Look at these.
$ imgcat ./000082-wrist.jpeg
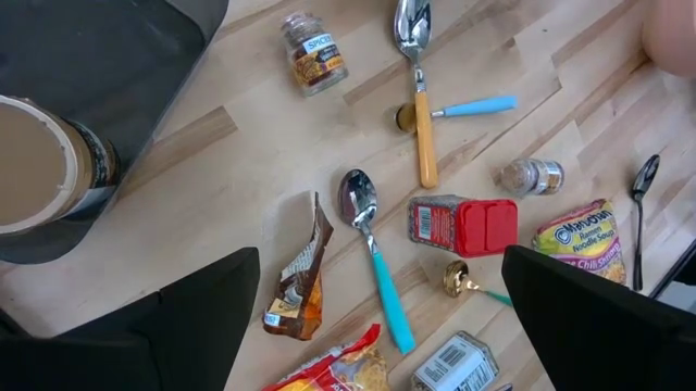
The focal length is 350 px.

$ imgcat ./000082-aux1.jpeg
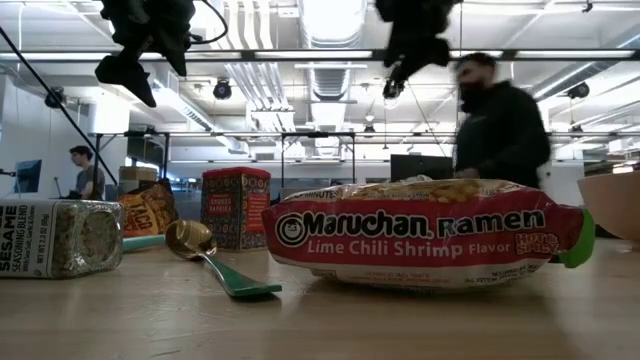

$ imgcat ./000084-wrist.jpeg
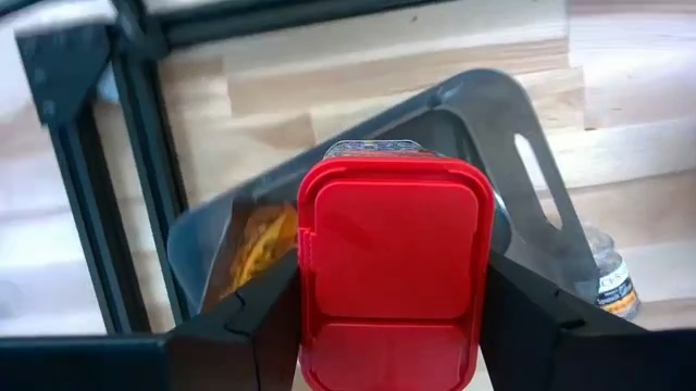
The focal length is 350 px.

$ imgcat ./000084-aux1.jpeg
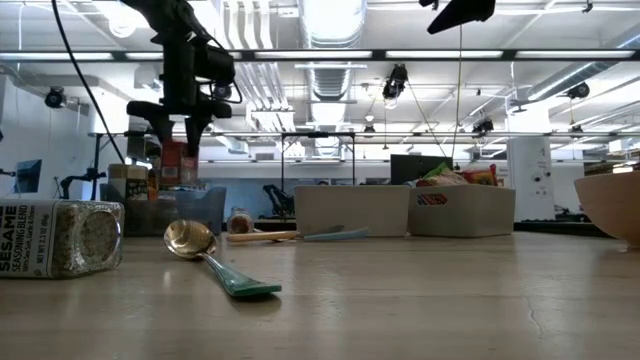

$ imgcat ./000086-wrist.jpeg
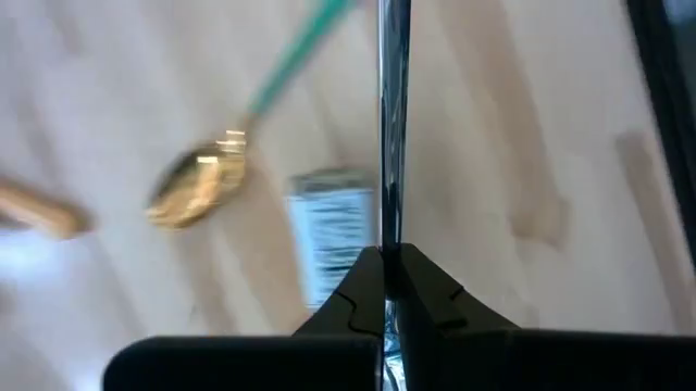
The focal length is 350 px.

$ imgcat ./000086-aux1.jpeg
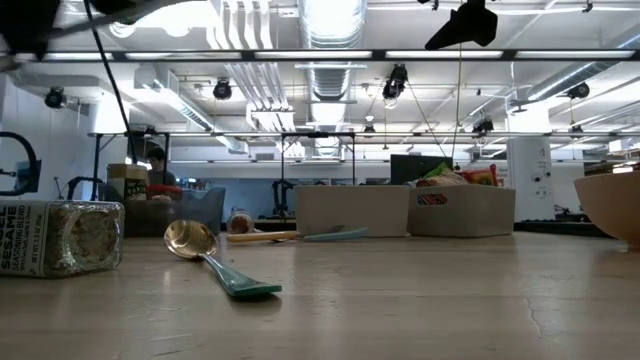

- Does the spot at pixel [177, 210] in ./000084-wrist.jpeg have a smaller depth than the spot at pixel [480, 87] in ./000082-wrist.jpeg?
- yes
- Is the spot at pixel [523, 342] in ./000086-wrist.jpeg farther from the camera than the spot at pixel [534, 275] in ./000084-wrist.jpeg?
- no
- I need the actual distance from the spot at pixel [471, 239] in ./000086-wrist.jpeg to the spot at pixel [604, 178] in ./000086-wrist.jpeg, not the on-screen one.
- 8.8 centimetres
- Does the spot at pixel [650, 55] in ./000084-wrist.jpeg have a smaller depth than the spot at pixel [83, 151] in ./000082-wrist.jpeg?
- no
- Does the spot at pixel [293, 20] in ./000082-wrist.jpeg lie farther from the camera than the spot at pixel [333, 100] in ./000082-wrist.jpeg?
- no
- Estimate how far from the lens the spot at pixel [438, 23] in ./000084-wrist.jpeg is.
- 23.1 centimetres
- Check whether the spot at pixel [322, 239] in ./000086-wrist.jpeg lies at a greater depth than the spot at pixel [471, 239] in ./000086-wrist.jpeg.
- no
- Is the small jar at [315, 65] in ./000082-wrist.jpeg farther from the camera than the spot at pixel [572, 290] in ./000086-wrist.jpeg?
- yes
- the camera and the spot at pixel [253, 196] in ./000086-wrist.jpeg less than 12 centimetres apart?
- no
